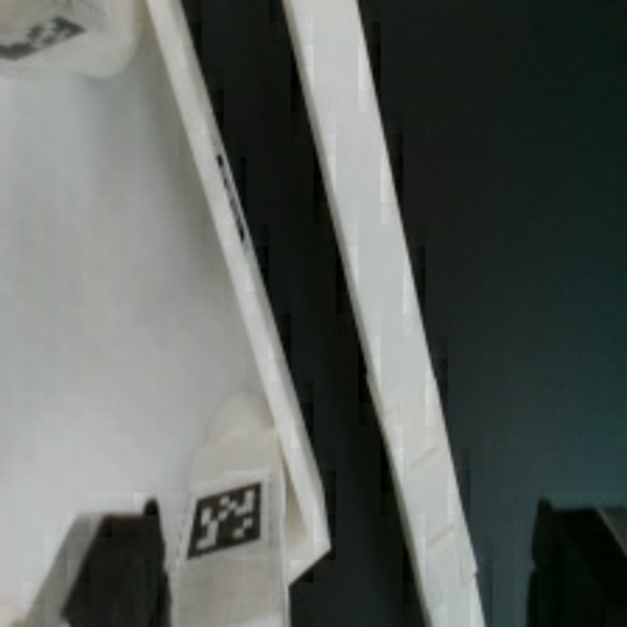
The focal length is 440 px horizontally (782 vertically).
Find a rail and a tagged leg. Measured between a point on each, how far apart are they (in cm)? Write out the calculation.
Rail: pixel (393, 337), depth ≈ 16.4 cm
Tagged leg: pixel (239, 505), depth ≈ 13.5 cm
Offset in the image plane ≈ 5.9 cm
Depth offset = 16.4 - 13.5 = 2.9 cm
Total distance = √(offset in the image plane² + depth offset²) = √(5.9² + 2.9²) = 6.6 cm
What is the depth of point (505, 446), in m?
0.21
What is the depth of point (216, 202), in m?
0.16
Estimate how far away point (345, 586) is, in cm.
20.6
